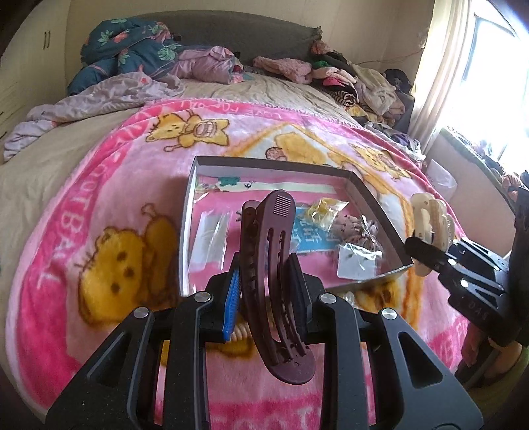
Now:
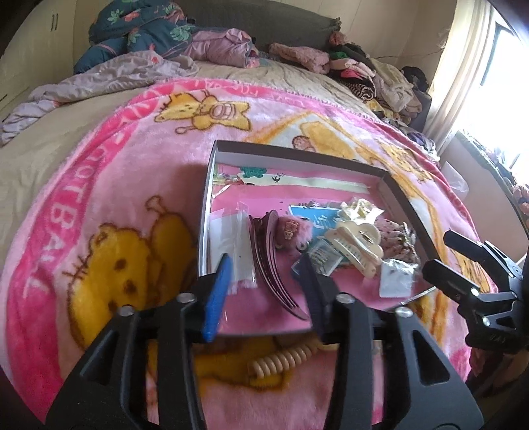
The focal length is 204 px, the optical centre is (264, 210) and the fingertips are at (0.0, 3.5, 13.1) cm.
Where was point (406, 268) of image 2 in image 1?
[368, 254]
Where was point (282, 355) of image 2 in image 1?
[246, 324]
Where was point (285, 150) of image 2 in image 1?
[258, 161]
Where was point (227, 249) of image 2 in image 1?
[204, 241]
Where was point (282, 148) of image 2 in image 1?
[254, 159]
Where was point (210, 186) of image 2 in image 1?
[192, 194]
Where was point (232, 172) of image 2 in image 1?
[211, 181]
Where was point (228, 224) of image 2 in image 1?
[207, 222]
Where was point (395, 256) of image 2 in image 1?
[354, 244]
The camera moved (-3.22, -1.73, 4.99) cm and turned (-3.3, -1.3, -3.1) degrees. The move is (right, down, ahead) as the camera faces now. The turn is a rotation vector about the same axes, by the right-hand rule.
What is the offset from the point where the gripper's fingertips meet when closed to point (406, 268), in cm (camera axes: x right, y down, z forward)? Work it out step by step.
Same point in image 1: (368, 254)
Lens distortion: too large to triangulate
Estimated depth ≈ 19.1 cm
Right of the camera ≈ 16.8 cm
Down from the camera ≈ 6.8 cm
From the fingertips = (right, down, depth) - fingertips = (16.8, 6.8, 19.1) - (0.0, 3.5, 13.1) = (16.8, 3.3, 6.0) cm
Is that point where the fingertips would close? no
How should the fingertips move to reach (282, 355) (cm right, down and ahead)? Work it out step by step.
Same point in image 1: (246, 324)
Lens distortion: too large to triangulate
Estimated depth ≈ 13.0 cm
Right of the camera ≈ 1.4 cm
Down from the camera ≈ 11.3 cm
From the fingertips = (right, down, depth) - fingertips = (1.4, 11.3, 13.0) - (0.0, 3.5, 13.1) = (1.4, 7.8, -0.1) cm
Is that point where the fingertips would close? no
